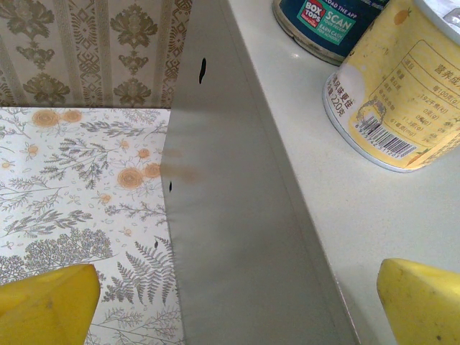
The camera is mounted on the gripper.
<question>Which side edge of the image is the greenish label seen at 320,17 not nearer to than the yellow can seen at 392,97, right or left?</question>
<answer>right</answer>
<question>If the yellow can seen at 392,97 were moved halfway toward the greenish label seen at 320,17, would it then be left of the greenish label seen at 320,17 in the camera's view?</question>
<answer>no</answer>
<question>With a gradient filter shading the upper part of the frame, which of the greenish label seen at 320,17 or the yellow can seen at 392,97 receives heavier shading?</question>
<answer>the greenish label</answer>
